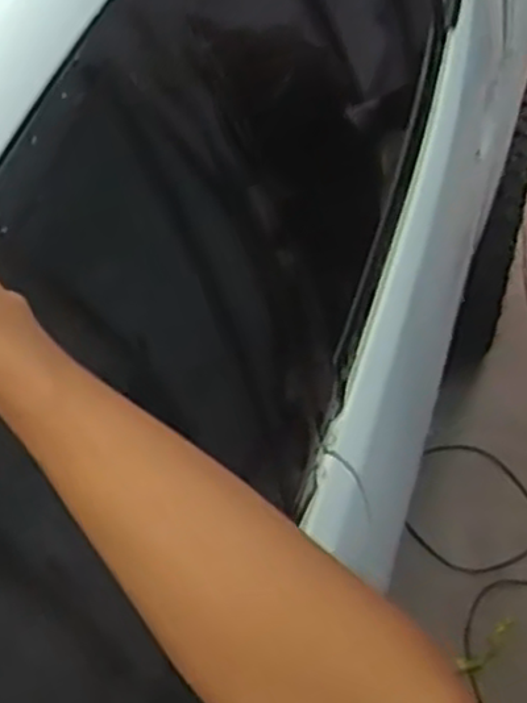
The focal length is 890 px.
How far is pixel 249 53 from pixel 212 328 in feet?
2.625

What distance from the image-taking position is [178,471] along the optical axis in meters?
0.388

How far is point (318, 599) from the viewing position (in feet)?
1.136

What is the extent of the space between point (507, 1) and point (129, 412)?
4.812ft

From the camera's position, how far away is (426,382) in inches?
60.33

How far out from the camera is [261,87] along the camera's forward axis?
5.585 ft

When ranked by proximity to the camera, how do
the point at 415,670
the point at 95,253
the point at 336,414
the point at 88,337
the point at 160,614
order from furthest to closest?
the point at 88,337 → the point at 95,253 → the point at 336,414 → the point at 160,614 → the point at 415,670

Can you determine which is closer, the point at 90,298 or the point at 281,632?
the point at 281,632

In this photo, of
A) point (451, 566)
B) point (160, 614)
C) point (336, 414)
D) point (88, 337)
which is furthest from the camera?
point (451, 566)

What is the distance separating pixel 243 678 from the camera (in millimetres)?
343

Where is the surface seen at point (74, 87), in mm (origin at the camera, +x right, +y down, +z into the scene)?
(-119, -166, 556)

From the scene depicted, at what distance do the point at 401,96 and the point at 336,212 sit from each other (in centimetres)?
27.2

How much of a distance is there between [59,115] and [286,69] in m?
1.191

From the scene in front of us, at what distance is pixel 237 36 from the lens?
166.0 cm

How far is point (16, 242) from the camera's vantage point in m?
1.043

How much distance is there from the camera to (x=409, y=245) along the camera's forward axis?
1117 millimetres

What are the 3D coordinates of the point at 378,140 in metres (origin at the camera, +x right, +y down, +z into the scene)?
(0.216, -0.396, 1.669)

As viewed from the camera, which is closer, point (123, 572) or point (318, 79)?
point (123, 572)

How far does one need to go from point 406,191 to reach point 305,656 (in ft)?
2.805

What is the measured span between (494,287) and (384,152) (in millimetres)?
772

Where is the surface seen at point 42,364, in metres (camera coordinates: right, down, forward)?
(-0.100, 0.006, 0.402)

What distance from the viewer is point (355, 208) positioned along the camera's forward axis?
5.751 feet

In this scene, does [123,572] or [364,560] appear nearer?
[123,572]
